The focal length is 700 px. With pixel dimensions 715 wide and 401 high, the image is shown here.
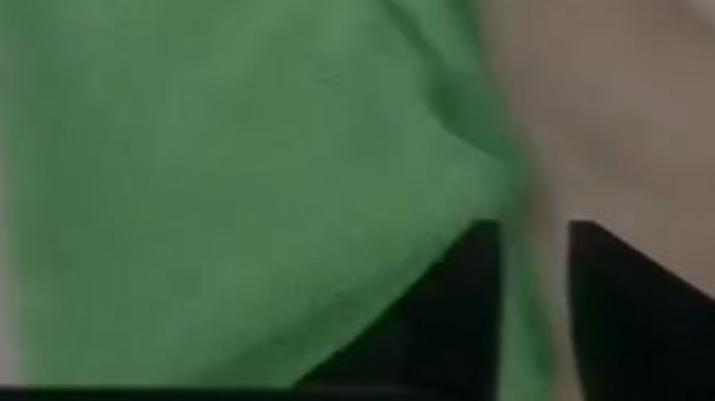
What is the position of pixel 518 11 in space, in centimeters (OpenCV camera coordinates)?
(4.3, -5.1, 18.2)

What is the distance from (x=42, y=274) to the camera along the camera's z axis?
236 millimetres

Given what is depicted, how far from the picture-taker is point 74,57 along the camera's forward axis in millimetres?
247

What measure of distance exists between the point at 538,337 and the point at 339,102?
0.08 m

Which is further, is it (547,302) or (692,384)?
(547,302)

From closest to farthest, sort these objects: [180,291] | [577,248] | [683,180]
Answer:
[577,248]
[683,180]
[180,291]

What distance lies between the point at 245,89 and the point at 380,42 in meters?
0.04

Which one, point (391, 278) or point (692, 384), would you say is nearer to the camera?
point (692, 384)

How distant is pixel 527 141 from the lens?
0.17 metres

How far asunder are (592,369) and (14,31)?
23.8cm

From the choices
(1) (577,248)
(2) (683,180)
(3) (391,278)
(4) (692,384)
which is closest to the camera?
(4) (692,384)

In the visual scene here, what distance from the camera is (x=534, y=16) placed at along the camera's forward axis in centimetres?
18.0

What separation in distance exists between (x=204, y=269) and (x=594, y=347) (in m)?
0.14

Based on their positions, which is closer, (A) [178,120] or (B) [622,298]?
(B) [622,298]

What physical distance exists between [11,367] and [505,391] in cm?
15.5

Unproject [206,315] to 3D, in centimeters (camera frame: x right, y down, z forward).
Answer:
(-4.0, 3.1, 20.6)

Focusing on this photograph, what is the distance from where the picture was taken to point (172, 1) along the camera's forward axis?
234 millimetres

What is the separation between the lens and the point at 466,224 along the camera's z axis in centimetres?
17.3

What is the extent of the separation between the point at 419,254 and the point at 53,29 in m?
0.16

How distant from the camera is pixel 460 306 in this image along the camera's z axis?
0.246 ft

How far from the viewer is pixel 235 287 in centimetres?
20.4

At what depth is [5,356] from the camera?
23.8cm

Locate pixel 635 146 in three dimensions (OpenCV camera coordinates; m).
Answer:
(0.068, -0.013, 0.162)
